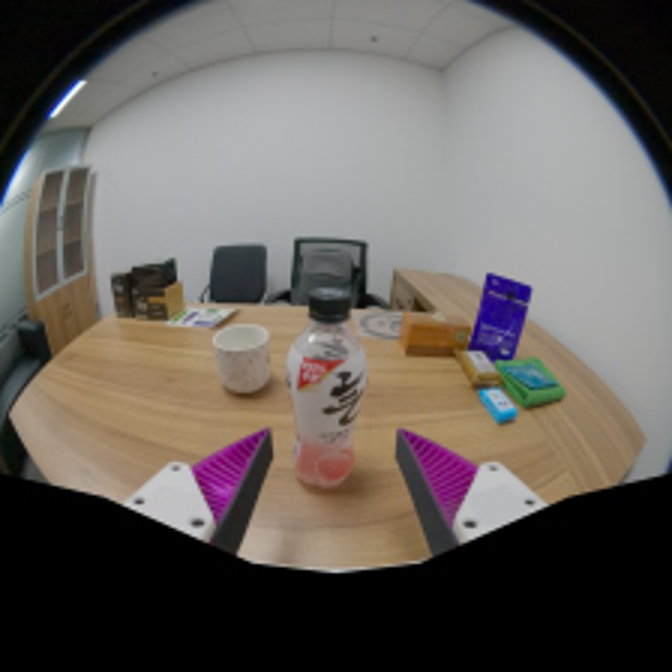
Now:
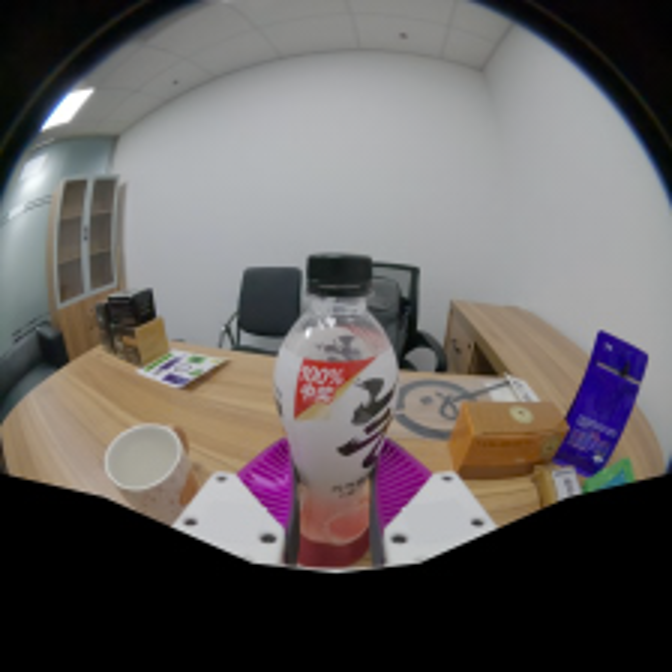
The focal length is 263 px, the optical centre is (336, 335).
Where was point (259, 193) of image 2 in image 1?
[226, 179]
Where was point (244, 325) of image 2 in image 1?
[215, 296]
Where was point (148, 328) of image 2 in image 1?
[173, 288]
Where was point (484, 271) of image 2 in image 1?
[423, 245]
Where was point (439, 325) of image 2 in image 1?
[385, 287]
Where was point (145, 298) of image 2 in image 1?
[169, 265]
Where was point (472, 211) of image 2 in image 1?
[414, 195]
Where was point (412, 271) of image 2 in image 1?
[362, 245]
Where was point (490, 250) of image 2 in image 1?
[429, 228]
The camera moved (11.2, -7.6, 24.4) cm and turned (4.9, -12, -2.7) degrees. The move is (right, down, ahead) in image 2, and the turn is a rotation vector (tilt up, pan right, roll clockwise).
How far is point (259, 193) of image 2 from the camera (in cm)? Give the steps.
Same point in image 1: (226, 179)
Lens distortion: too large to triangulate
Depth by eye ~ 149.2 cm
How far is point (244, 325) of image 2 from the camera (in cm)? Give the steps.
Same point in image 1: (215, 296)
Lens distortion: too large to triangulate
Depth by eye ~ 145.3 cm
